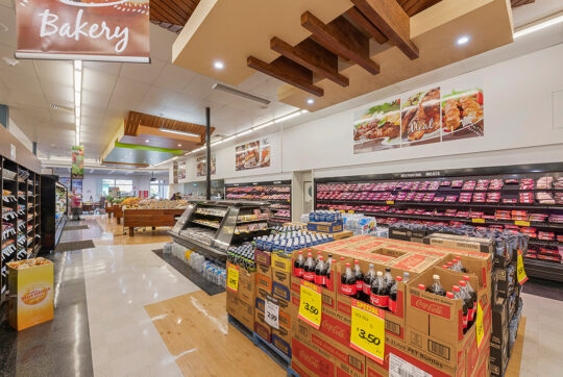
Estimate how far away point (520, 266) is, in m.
2.477
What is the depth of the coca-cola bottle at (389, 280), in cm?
150.8
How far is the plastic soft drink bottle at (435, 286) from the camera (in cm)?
137.8
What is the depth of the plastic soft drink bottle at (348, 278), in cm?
167.7
